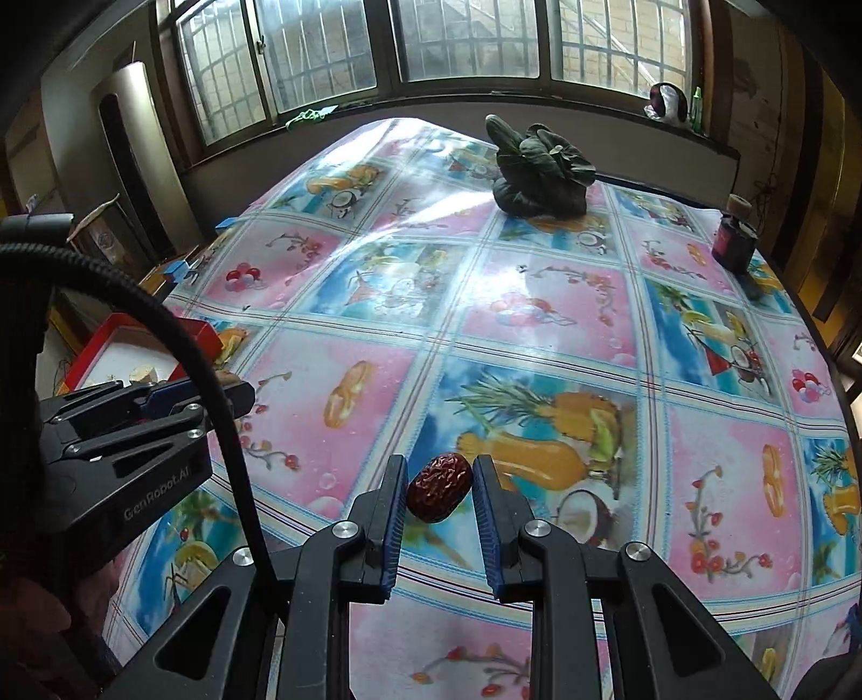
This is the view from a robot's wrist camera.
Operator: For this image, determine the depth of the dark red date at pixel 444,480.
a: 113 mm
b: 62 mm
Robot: a
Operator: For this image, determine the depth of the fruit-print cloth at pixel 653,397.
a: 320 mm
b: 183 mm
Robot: b
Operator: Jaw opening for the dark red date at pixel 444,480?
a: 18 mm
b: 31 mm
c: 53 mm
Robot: a
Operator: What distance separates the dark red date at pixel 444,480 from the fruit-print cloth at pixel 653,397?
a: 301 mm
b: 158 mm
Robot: b
